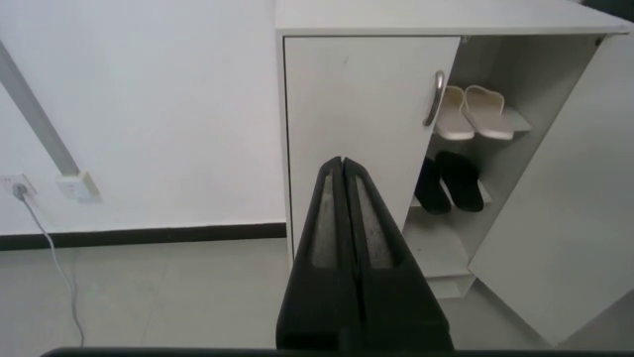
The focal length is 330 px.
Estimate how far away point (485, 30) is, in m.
0.458
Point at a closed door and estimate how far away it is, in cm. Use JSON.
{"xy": [362, 118], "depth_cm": 52.8}
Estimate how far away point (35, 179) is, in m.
0.923
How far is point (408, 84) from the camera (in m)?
0.499
